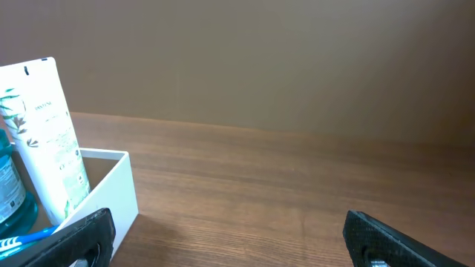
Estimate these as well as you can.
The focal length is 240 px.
**Question:** How far is the bottle at (11, 193) in front of your fingers, counting only the gripper's forward direction in mm?
**Answer:** 147

**Question:** How far do the arm's fingertips sit from the tube at (45, 122) in mm?
**Answer:** 237

**Question:** Is the bottle at (11, 193) right of the gripper or left of it?
**Answer:** left

